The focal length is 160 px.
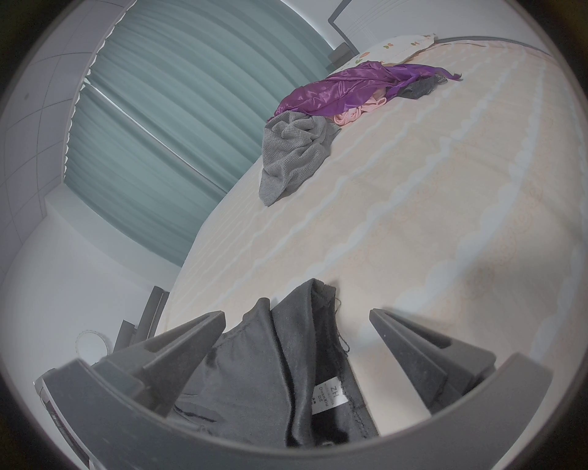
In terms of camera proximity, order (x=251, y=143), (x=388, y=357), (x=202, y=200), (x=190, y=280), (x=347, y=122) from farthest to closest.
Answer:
1. (x=202, y=200)
2. (x=251, y=143)
3. (x=190, y=280)
4. (x=347, y=122)
5. (x=388, y=357)

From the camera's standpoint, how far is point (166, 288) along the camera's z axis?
1.87 m

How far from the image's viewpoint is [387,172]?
0.502 feet

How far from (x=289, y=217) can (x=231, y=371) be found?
0.734 feet

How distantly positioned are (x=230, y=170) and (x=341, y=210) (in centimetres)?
155.5

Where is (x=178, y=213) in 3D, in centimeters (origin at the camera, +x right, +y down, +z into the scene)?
(-139.7, -25.9, 165.1)

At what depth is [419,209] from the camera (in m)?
0.11

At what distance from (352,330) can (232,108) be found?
5.370 feet

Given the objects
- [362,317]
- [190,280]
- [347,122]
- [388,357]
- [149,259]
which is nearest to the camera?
[388,357]

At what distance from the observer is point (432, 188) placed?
0.10 metres

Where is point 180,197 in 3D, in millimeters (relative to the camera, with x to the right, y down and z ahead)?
(-1278, -423, 1526)

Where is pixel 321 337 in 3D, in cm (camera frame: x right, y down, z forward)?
(2.1, 7.7, 10.6)

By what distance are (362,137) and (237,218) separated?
0.40 meters

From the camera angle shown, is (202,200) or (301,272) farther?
(202,200)

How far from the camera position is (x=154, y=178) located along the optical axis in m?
1.33

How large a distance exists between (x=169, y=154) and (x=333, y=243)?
1854 millimetres

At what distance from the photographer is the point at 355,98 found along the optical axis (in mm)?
269

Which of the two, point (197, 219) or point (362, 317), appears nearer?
point (362, 317)

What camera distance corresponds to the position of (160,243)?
74.24 inches

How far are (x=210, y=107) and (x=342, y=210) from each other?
1.60m

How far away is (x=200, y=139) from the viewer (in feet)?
3.96

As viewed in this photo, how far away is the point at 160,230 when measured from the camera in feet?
5.76

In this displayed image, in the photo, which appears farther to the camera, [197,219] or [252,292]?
[197,219]
